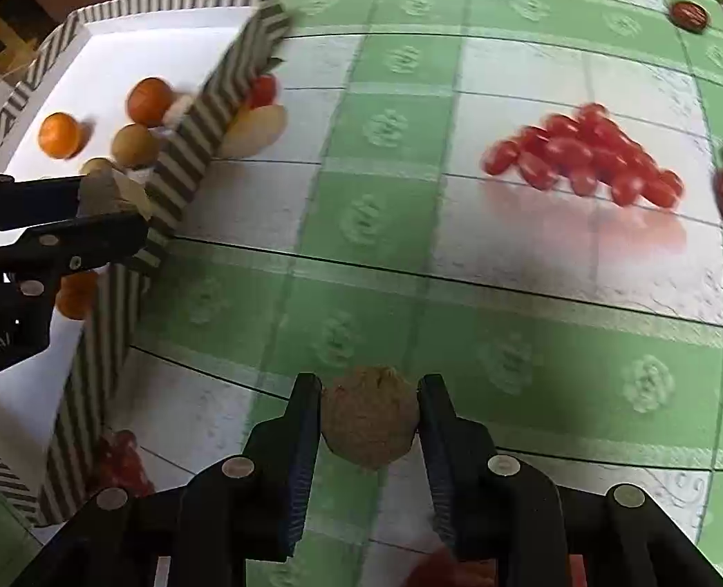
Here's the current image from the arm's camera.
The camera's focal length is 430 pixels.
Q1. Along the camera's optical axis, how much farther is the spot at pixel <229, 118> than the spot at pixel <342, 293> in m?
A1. About 0.038 m.

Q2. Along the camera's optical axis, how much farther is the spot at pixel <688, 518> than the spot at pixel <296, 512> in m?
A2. About 0.038 m.

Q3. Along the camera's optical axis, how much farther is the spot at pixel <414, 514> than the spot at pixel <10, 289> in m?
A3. About 0.061 m.

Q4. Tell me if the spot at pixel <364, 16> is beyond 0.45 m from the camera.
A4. No.

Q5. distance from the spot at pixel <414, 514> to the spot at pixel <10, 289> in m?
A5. About 0.149 m.

